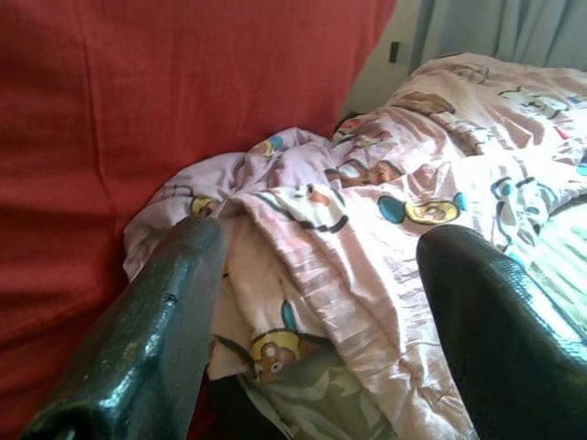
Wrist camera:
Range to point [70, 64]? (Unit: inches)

Estimated at 11.7 inches.

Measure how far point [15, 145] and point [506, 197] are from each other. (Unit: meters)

Estimated: 0.628 meters.

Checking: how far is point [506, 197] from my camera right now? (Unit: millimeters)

I'd estimate 577 millimeters.

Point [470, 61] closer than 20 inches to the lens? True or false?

False

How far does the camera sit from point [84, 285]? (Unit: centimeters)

The depth is 45.8 centimeters.

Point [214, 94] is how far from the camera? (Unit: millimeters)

It's 486 millimeters away.

